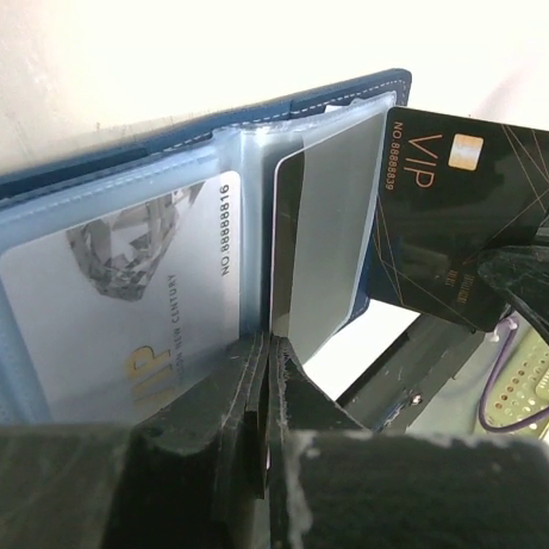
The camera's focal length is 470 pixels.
1. Which way, left or right, should you tell someone standing behind the camera and facing the same way to turn so the black card at pixel (467, 185) is straight ahead?
right
2. If the image were rotated 180 degrees, which side of the wallet would the black card at pixel (467, 185) be on, left or right?
left
3. Pulled directly away from the camera, would the black card at pixel (467, 185) lead the way ahead of the wallet?
yes
4. After a vertical flip (top swapped with bottom), which half of the image would the wallet be in, left or right?
left
